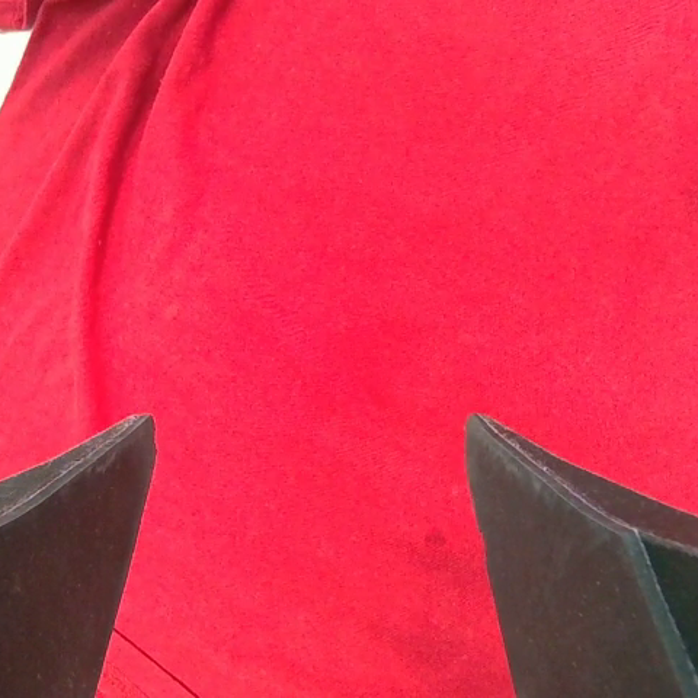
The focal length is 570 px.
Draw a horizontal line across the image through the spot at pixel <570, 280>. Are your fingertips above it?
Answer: no
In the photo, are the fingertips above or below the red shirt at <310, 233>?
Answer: below
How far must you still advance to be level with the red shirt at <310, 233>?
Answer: 0.131 m
